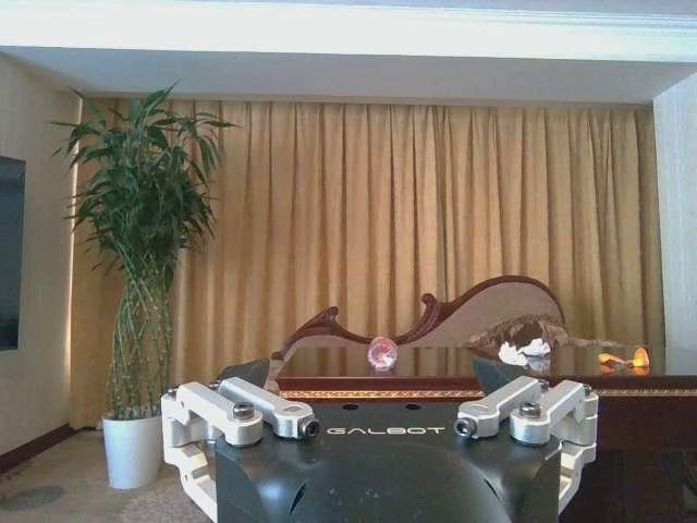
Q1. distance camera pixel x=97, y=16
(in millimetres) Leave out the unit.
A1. 2245

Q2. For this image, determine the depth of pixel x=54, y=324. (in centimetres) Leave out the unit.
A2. 272.7

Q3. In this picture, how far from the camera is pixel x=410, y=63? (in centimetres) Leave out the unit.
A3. 240.8

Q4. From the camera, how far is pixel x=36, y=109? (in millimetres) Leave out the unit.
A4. 2554

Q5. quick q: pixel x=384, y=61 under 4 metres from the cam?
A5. yes

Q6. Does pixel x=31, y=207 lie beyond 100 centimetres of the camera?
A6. yes

